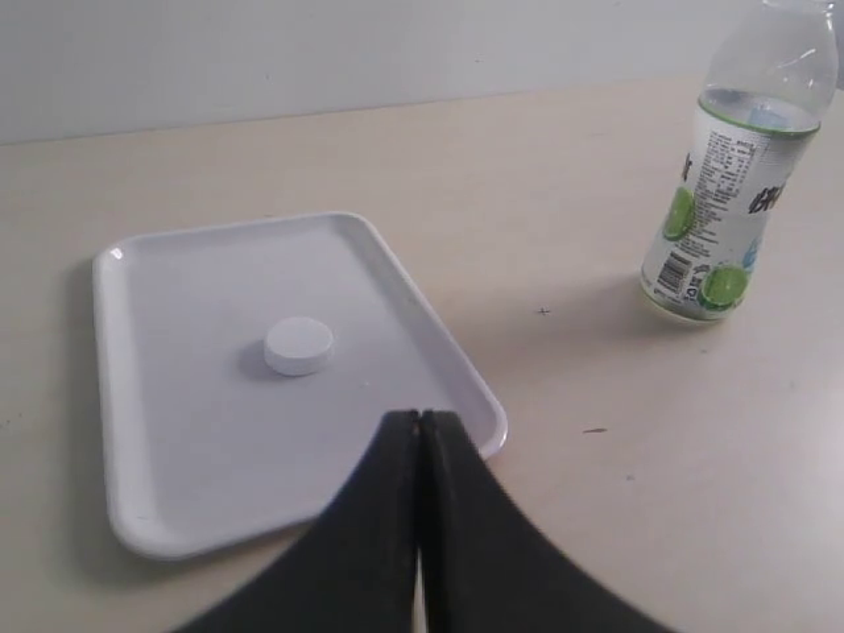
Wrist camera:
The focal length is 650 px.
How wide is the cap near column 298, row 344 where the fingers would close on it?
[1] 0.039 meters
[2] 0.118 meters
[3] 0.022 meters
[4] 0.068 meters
[1] 0.039 meters
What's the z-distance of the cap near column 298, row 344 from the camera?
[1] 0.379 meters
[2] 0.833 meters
[1] 0.379 meters
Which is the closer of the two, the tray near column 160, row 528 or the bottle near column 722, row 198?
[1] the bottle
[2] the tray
[2] the tray
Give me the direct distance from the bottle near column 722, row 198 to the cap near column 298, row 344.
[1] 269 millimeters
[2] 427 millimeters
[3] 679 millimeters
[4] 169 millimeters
[1] 269 millimeters
